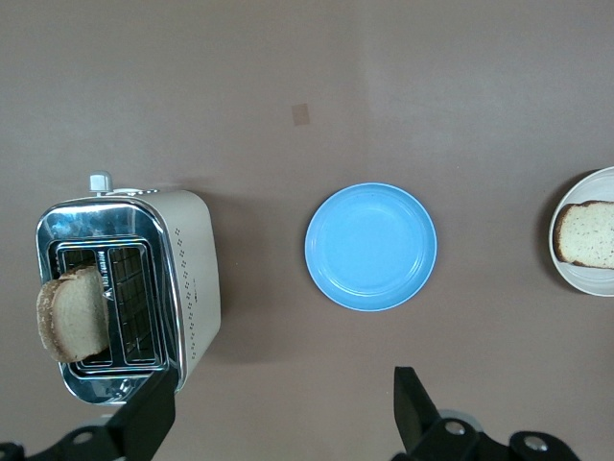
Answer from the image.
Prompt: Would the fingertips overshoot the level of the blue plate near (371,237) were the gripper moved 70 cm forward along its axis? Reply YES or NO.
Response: YES

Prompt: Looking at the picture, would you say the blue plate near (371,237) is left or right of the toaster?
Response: right

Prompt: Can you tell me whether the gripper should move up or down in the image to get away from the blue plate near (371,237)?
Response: down

